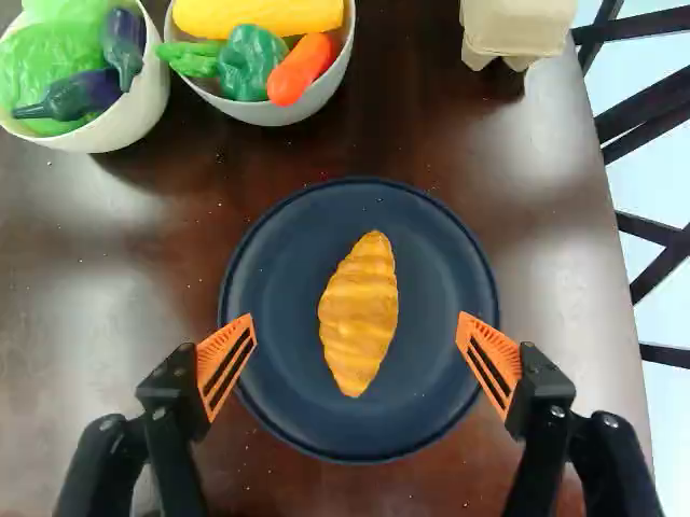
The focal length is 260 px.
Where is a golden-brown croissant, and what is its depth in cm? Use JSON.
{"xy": [359, 312], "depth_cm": 20.4}
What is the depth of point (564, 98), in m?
0.27
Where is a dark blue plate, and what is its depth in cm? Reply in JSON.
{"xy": [280, 265], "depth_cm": 24.7}
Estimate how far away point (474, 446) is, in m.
0.23
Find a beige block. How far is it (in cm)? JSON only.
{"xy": [519, 27], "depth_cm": 22.2}
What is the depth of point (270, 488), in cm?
23.3
